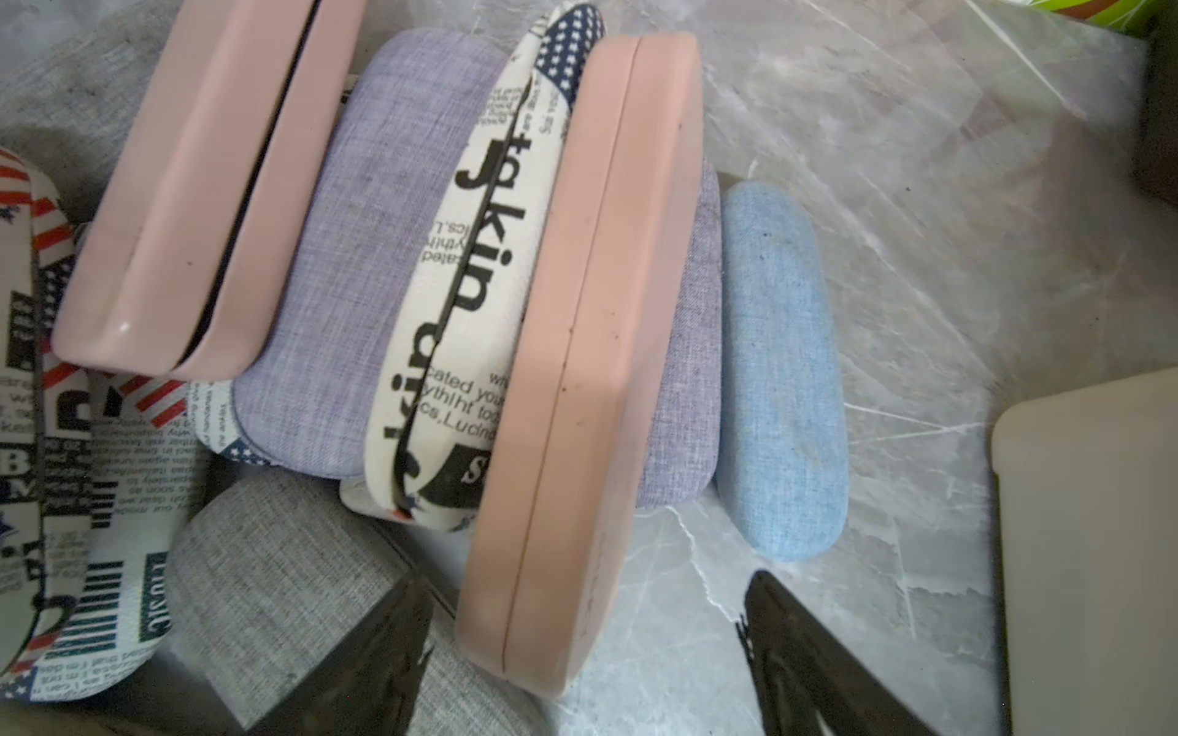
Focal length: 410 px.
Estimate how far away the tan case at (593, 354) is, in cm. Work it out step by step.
True size ≈ 15.0 cm
Opposite edges: (516, 684), (669, 35)
Apparent size = √((669 - 516)² + (684 - 35)²) = 667 px
Depth = focal length × true size / apparent size = 410 × 15.0 / 667 = 9.2 cm
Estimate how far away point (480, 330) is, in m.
0.101
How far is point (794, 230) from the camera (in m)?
0.196
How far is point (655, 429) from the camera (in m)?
0.163
